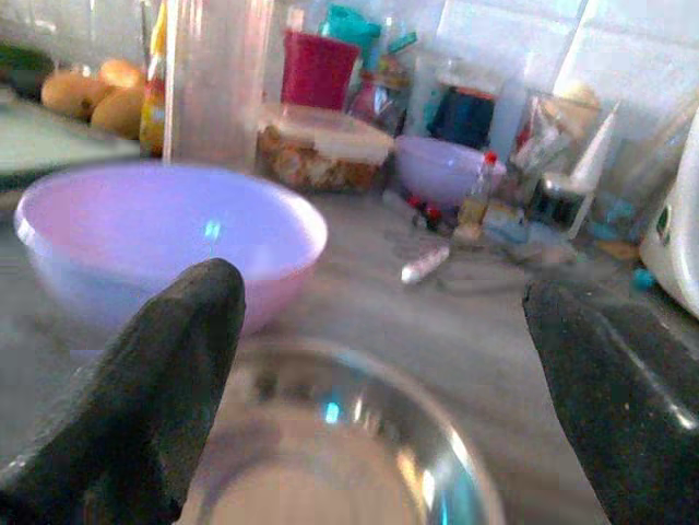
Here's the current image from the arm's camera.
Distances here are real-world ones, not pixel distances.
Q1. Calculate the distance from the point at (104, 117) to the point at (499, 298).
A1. 453 mm

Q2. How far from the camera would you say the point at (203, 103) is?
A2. 376 mm

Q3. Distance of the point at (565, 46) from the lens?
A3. 618 mm

